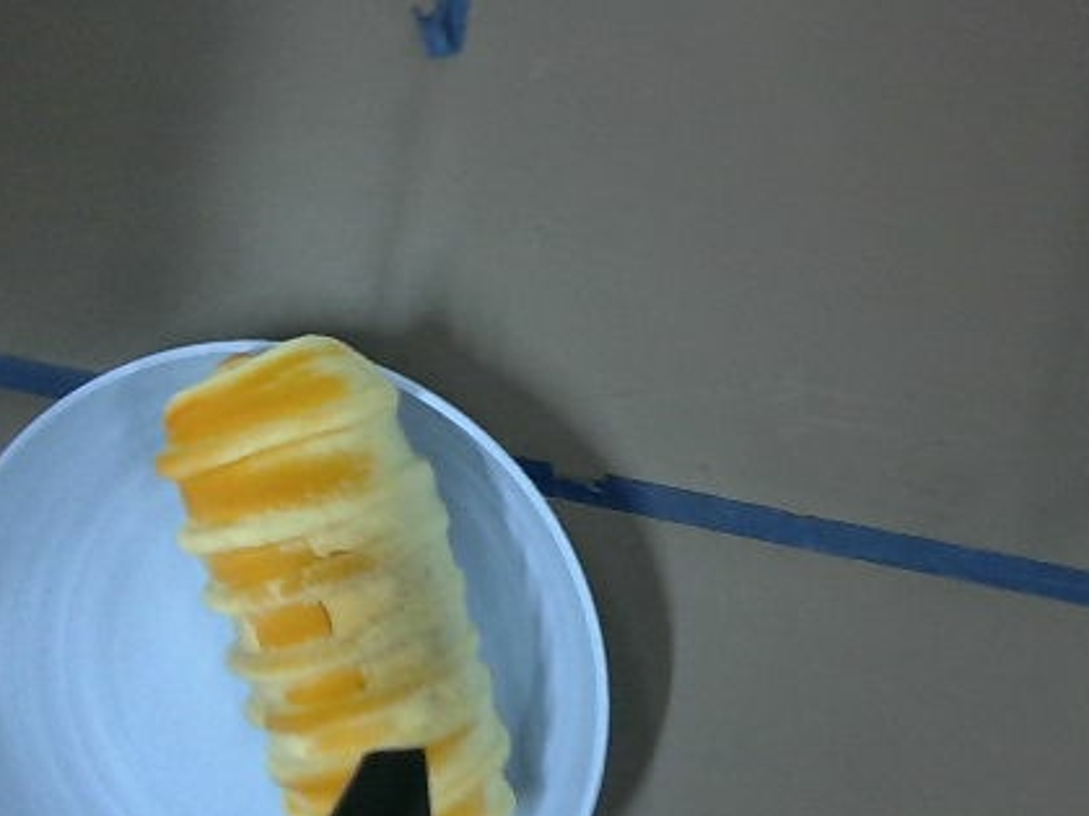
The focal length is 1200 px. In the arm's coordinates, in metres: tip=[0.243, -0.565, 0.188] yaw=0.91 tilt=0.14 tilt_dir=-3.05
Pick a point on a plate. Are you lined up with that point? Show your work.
Plate: pixel (99, 752)
Where the gripper would land: (806, 536)
Error right in the image ≈ -0.216 m
Error up in the image ≈ -0.065 m
Image right, in the arm's axes = (cos(yaw), sin(yaw)) = (cos(0.91), sin(0.91)) = (0.614, 0.790)
Image up, in the arm's axes = (-sin(yaw), cos(yaw)) = (-0.790, 0.614)
Move = error right · image right + error up · image up = -0.216 · (0.614, 0.790) + (-0.065) · (-0.790, 0.614) = (-0.081, -0.211) m
New position = tip + move = (0.243, -0.565) + (-0.081, -0.211) = (0.162, -0.776) m
Distance to move = √((-0.081)² + (-0.211)²) = 0.226 m
Lined up (within 0.02 m)? 0.226 ≥ 0.02, so no
